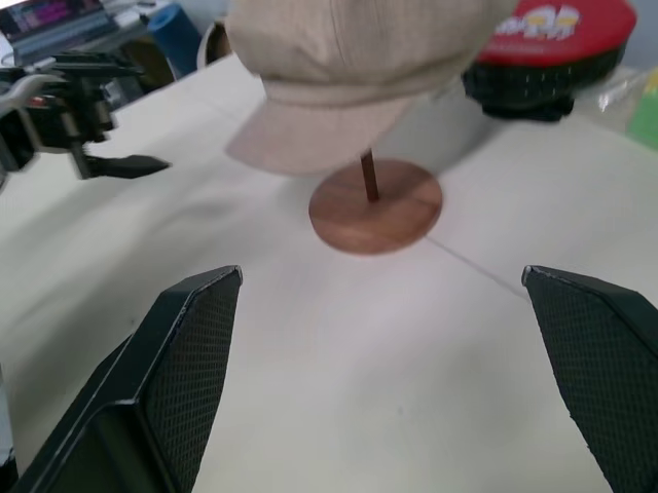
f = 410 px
> I want to know how far the surface at 492,165 is from the camera. I need it in cm. Use a full sentence.
The distance between the lens and the surface at 492,165 is 44.1 cm.
> Say the depth of the thin rod located at 369,178. I need it in cm. Use a full sentence.
The camera is separated from the thin rod located at 369,178 by 41.6 cm.
> I need the actual distance from the thin rod located at 369,178 to the surface at 611,81, not the on-screen one. I need it in cm. Use a full sentence.
The vector from the thin rod located at 369,178 to the surface at 611,81 has a length of 33.0 cm.
> Which is further off, the surface at 301,98 or the surface at 359,196? Use a full sentence.
For the surface at 301,98 versus the surface at 359,196, the deeper object is the surface at 359,196.
